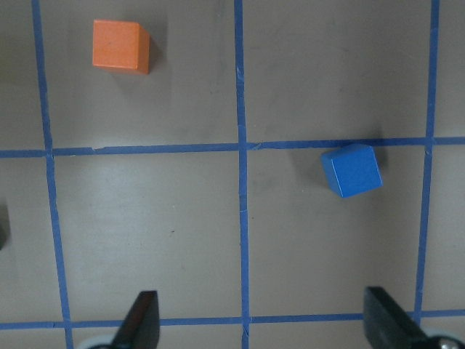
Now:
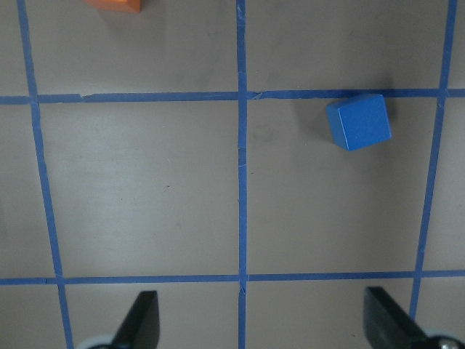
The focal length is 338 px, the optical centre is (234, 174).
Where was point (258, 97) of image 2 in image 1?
[257, 148]
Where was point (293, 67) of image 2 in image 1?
[288, 121]
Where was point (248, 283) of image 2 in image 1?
[250, 325]
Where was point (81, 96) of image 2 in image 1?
[93, 149]
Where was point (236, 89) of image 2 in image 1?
[236, 141]
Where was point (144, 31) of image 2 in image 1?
[152, 90]
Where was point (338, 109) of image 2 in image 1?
[331, 160]
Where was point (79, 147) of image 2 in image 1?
[90, 196]
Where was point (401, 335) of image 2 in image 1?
on the gripper
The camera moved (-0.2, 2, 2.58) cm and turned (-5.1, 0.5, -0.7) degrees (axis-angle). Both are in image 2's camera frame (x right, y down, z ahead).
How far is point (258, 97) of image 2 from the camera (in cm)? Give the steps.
In image 1: (257, 148)
Lens distortion: small
With the camera's turn undone = (257, 148) rotated by (5.1, -0.5, 0.7) degrees = (255, 118)
Shift in y = 118 - 97 = 21 px
Pixels from centre = 118 - 174 = -56 px
Depth = (focal length * move down - pixels from centre * move ahead) / shift = (338 * 2 - (-56) * 2.58) / 21 = (676 - (-144.48)) / 21 = 820.48 / 21 = 39.1 cm
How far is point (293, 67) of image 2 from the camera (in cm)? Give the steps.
In image 1: (288, 121)
Lens distortion: small
With the camera's turn undone = (288, 121) rotated by (5.1, -0.5, 0.7) degrees = (287, 90)
Shift in y = 90 - 67 = 23 px
Pixels from centre = 90 - 174 = -84 px
Depth = (focal length * move down - pixels from centre * move ahead) / shift = (338 * 2 - (-84) * 2.58) / 23 = (676 - (-216.72)) / 23 = 892.72 / 23 = 38.8 cm
